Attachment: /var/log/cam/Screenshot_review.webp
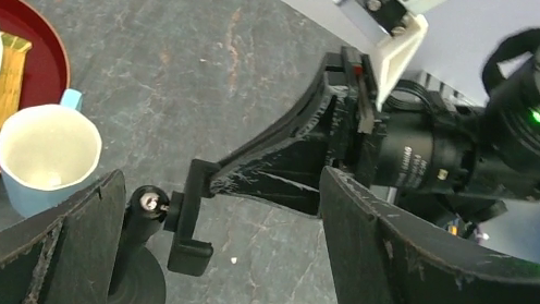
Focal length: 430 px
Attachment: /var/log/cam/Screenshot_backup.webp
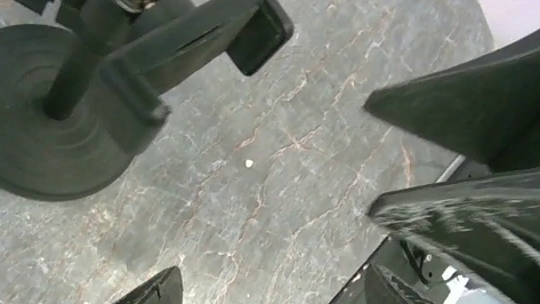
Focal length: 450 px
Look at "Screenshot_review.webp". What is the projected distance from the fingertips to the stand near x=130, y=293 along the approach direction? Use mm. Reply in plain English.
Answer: Estimated 54 mm.
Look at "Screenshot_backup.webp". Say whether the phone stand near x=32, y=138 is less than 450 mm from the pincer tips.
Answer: yes
